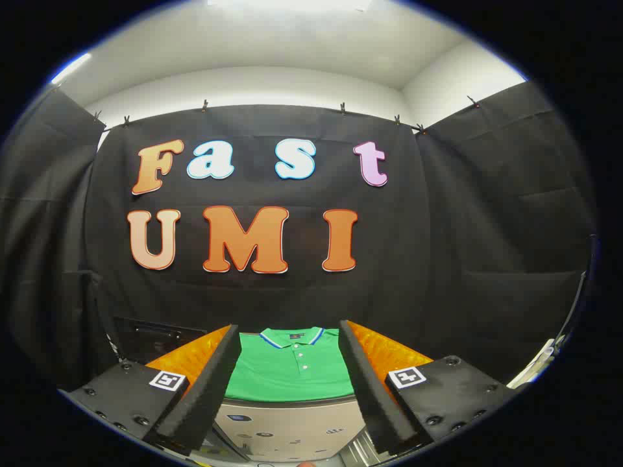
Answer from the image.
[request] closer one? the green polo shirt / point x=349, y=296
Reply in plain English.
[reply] In the depth comparison of the green polo shirt and point x=349, y=296, the closer one is the green polo shirt.
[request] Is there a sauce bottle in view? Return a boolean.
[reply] false
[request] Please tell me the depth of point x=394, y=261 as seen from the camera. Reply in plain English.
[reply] Relative to the camera, point x=394, y=261 sits at a depth of 105.4 centimetres.
